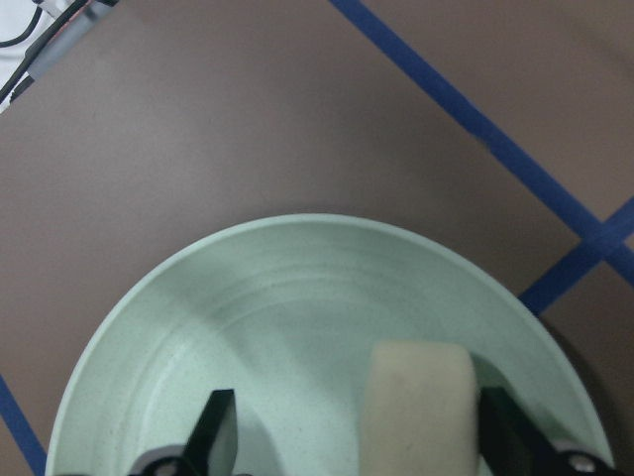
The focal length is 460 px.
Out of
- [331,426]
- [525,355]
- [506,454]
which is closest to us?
[506,454]

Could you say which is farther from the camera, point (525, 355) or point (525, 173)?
point (525, 173)

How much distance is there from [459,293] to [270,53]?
14.0 cm

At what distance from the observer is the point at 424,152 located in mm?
194

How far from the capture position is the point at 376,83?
20.3 cm

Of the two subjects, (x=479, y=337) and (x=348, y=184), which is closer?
(x=479, y=337)

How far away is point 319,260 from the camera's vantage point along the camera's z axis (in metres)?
0.18

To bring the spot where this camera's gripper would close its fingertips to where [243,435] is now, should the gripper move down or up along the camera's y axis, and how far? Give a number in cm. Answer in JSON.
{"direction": "down", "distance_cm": 2.1}

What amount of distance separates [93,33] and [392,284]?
20.2cm

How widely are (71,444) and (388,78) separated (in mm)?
198

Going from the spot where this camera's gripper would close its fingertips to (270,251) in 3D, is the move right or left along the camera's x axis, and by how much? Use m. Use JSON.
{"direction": "left", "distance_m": 0.032}

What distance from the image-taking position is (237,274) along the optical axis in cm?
18.7

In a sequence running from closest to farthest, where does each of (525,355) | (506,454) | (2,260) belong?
(506,454)
(525,355)
(2,260)

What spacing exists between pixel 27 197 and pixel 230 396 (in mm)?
162

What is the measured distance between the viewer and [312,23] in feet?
0.70

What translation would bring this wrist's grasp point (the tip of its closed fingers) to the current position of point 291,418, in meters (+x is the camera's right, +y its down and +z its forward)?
(-0.024, 0.013, 0.021)

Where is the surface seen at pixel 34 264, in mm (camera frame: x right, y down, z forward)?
(-139, 13, 221)

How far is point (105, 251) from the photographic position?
214mm

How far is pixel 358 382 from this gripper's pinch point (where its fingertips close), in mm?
19

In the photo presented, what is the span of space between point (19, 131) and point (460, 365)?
240 mm

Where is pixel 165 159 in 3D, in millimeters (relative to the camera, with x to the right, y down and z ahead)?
(-74, -37, 217)

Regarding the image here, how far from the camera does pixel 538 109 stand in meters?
0.19

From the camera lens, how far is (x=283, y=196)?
0.20m

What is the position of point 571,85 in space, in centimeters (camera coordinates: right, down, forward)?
(10.2, -6.2, 18.7)

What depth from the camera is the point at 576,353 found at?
0.17 meters

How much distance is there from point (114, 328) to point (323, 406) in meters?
0.09

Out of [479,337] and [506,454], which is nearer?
[506,454]
